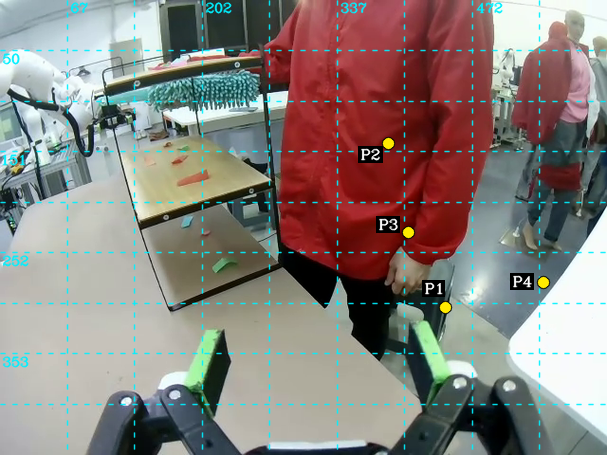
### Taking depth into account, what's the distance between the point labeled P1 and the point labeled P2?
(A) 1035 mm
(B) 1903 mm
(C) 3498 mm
A

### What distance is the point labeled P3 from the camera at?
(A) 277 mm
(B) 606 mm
B

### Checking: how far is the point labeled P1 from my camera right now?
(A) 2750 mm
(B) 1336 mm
B

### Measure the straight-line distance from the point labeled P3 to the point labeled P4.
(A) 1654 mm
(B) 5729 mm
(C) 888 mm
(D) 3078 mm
A

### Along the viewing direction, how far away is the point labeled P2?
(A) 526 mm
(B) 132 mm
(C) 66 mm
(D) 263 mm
A

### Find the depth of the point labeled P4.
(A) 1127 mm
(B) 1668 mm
B

